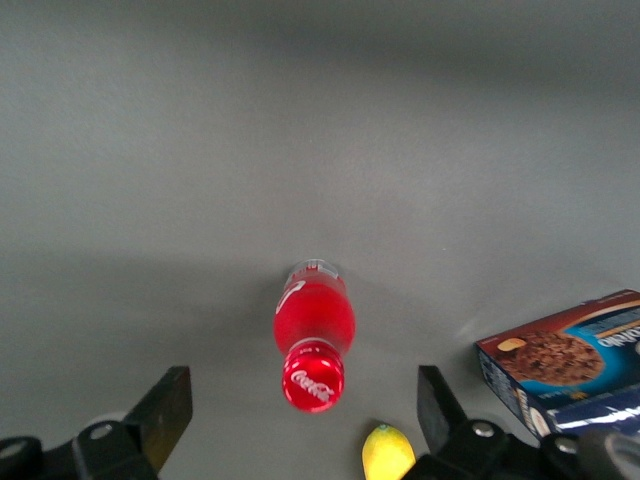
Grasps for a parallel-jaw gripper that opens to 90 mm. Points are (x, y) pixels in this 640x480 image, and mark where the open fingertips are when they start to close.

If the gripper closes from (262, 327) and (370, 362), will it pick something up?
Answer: Yes

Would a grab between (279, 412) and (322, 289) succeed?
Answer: Yes

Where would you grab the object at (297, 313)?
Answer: [[264, 346], [360, 343]]

